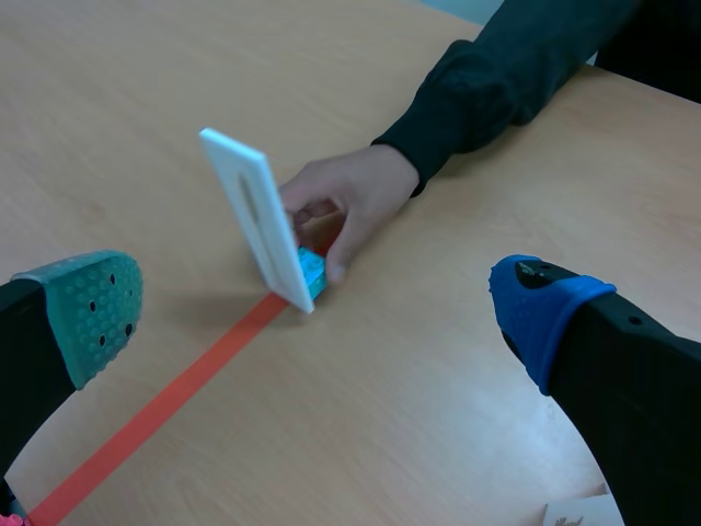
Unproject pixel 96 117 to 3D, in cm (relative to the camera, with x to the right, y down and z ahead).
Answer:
(-31.0, -17.0, 50.4)

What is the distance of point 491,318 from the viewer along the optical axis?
0.354 meters

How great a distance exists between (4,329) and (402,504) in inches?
10.70

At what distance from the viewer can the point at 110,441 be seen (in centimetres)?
30.4

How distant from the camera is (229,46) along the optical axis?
22.89 inches

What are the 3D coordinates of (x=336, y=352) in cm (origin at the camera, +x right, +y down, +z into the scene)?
(-1.6, 7.3, 34.0)

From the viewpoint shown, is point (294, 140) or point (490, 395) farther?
point (294, 140)

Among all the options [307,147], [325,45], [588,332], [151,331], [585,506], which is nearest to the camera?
[588,332]

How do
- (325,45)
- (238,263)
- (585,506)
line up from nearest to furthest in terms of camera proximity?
1. (585,506)
2. (238,263)
3. (325,45)

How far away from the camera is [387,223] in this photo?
0.408 m

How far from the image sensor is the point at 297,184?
0.339 m

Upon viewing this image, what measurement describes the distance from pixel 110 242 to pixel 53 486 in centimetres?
20.6

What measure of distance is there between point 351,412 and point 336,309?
0.279ft

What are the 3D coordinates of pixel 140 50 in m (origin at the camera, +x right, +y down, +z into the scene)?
(-0.298, -0.288, 0.581)

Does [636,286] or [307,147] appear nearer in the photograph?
[636,286]

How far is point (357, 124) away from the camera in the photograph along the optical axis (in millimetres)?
486

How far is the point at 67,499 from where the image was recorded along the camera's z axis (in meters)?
0.284

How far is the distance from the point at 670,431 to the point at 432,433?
0.260 m

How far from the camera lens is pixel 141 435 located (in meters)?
0.306

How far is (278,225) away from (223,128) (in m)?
0.272

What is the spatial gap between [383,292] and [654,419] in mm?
301

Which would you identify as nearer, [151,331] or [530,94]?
[151,331]

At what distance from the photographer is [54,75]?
55.5 cm
